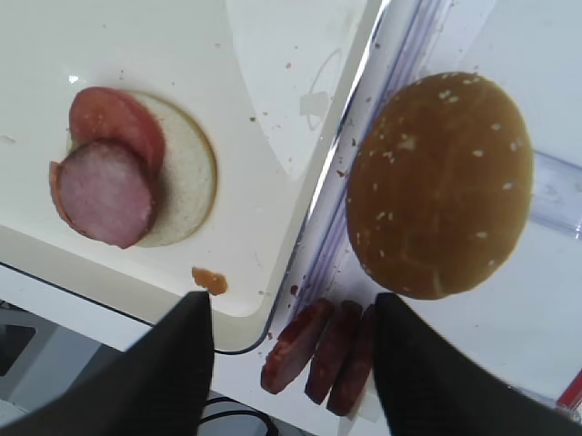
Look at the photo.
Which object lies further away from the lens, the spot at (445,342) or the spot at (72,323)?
The spot at (72,323)
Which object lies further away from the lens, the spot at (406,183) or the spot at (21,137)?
The spot at (21,137)
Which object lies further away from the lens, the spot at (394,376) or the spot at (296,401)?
The spot at (296,401)
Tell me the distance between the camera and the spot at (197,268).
28.4 centimetres
